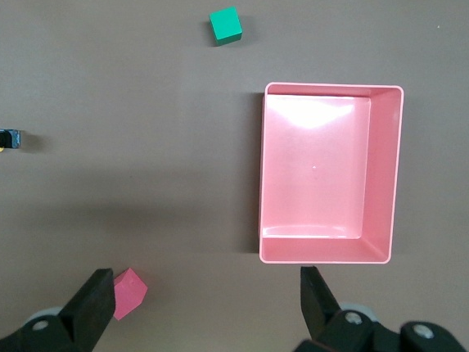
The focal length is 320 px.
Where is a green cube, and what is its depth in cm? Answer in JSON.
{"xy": [225, 24], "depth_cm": 58.2}
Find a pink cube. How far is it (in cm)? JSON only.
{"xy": [129, 286], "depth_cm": 61.6}
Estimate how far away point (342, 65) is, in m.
0.634
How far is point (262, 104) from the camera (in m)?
0.641
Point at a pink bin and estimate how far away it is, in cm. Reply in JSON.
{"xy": [331, 141], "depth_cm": 65.1}
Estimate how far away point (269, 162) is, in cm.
65.4
